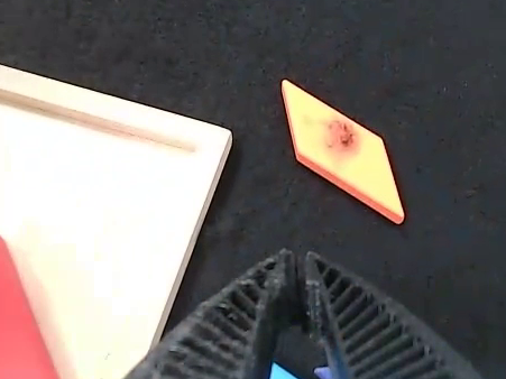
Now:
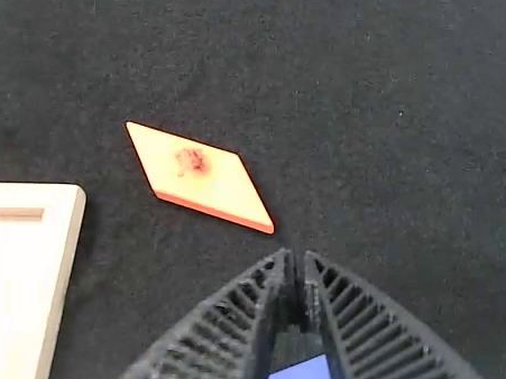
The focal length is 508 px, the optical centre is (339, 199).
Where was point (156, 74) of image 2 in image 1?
[314, 38]
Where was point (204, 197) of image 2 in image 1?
[343, 173]
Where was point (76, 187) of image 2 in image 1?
[229, 133]
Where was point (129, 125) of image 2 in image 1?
[285, 82]
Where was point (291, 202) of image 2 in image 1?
[420, 198]
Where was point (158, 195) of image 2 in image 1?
[299, 158]
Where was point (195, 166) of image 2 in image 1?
[342, 141]
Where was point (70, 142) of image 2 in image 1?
[224, 86]
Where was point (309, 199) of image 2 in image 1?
[437, 199]
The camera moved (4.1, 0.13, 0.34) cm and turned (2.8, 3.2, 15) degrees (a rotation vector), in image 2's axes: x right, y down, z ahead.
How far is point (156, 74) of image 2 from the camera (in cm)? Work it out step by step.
Same point in image 1: (314, 38)
Lens distortion: small
With the camera's turn undone = (314, 38) rotated by (-2.8, -3.2, -15) degrees = (249, 79)
Shift in x = 249 - 156 = 93 px
Pixels from centre = 249 - 339 = -90 px
Depth = (focal length * move right - pixels from centre * move ahead) / shift = (508 * 4.1 - (-90) * 0.34) / 93 = (2082.8 - (-30.6)) / 93 = 2113.4 / 93 = 22.7 cm
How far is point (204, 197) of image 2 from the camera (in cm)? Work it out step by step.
Same point in image 1: (343, 173)
Lens distortion: small
With the camera's turn undone = (343, 173) rotated by (-2.8, -3.2, -15) degrees = (311, 201)
Shift in x = 311 - 204 = 107 px
Pixels from centre = 311 - 339 = -28 px
Depth = (focal length * move right - pixels from centre * move ahead) / shift = (508 * 4.1 - (-28) * 0.34) / 107 = (2082.8 - (-9.52)) / 107 = 2092.32 / 107 = 19.6 cm
